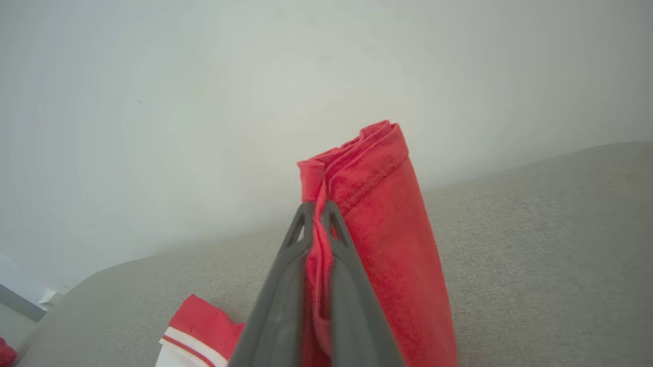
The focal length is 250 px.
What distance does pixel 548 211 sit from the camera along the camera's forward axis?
257 mm

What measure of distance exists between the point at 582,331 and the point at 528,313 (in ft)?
0.112

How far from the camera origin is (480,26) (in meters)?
0.296

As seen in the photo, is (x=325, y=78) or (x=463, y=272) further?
(x=325, y=78)

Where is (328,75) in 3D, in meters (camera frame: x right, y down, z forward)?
(0.004, -0.153, 0.362)

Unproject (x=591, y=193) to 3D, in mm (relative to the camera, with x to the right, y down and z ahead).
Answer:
(292, 13, 263)

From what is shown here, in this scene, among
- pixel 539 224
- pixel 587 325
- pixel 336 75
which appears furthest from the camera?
pixel 336 75

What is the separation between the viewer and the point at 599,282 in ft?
0.620

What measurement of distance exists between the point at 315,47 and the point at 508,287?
347 mm

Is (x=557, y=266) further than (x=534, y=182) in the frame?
No

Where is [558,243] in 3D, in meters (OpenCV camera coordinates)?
(0.217, 0.057, 0.225)

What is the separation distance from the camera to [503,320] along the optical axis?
7.24 inches

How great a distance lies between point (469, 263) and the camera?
0.226 metres

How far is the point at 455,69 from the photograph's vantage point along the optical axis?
0.331m

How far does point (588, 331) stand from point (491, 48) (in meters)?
0.310

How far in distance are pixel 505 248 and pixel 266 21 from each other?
1.257ft

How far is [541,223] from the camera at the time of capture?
247mm

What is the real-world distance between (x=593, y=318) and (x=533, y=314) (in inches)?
1.55

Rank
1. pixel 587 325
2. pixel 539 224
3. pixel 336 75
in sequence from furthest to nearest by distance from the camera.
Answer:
pixel 336 75 → pixel 539 224 → pixel 587 325

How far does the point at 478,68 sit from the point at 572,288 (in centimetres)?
27.1

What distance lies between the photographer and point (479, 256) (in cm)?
23.0

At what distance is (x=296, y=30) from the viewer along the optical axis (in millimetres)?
330

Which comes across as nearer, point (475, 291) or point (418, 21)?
point (475, 291)
